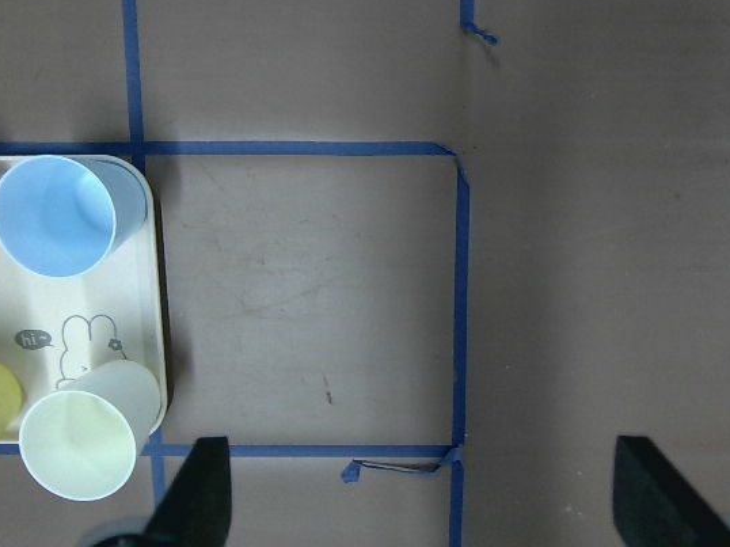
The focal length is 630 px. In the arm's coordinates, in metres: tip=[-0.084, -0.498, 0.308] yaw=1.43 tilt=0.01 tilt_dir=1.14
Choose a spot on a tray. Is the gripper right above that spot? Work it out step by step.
Tray: at (52, 329)
Going straight down, the gripper lands at: (396, 252)
Gap right in the picture ≈ -0.267 m
Gap up in the picture ≈ -0.056 m
Picture right, in the arm's axes = (cos(yaw), sin(yaw)) = (cos(1.43), sin(1.43)) = (0.140, 0.990)
Picture up, in the arm's axes = (-sin(yaw), cos(yaw)) = (-0.990, 0.140)
Move = gap right × picture right + gap up × picture up = -0.267 × (0.140, 0.990) + (-0.056) × (-0.990, 0.140) = (0.018, -0.272) m
New position = tip + move = (-0.084, -0.498) + (0.018, -0.272) = (-0.066, -0.770) m
Length of the move = √(0.018² + (-0.272)²) = 0.273 m
Lined up (within 0.02 m)? 0.273 ≥ 0.02, so no
